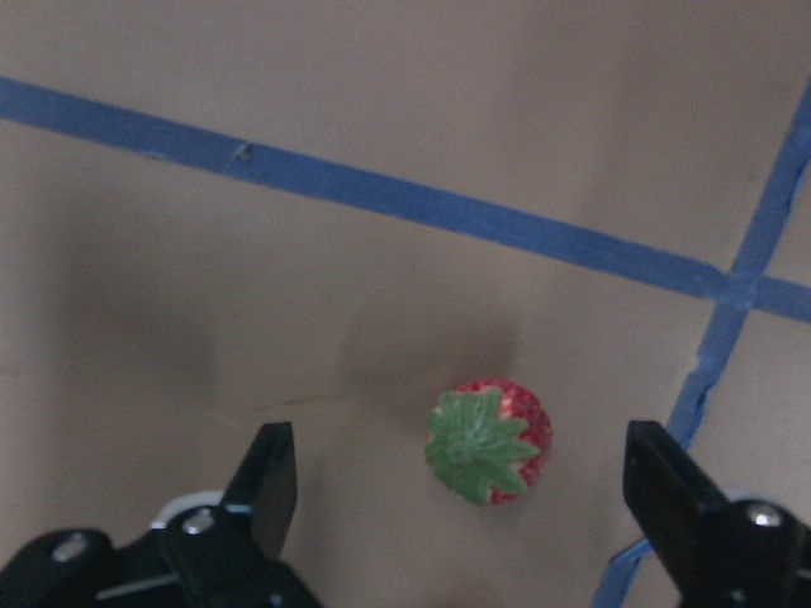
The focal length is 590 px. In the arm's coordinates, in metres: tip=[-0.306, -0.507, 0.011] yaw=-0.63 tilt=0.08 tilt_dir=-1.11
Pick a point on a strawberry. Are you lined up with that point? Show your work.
Strawberry: at (488, 450)
Where the gripper would land: (458, 445)
Error right in the image ≈ 0.005 m
Error up in the image ≈ 0.006 m
Image right, in the arm's axes = (cos(yaw), sin(yaw)) = (cos(-0.63), sin(-0.63)) = (0.808, -0.589)
Image up, in the arm's axes = (-sin(yaw), cos(yaw)) = (0.589, 0.808)
Move = error right × image right + error up × image up = 0.005 × (0.808, -0.589) + 0.006 × (0.589, 0.808) = (0.008, 0.002) m
Goal = tip + move = (-0.306, -0.507) + (0.008, 0.002) = (-0.298, -0.505) m
Length of the move = √(0.008² + 0.002²) = 0.008 m
Lined up (within 0.02 m)? 0.008 < 0.02, so yes
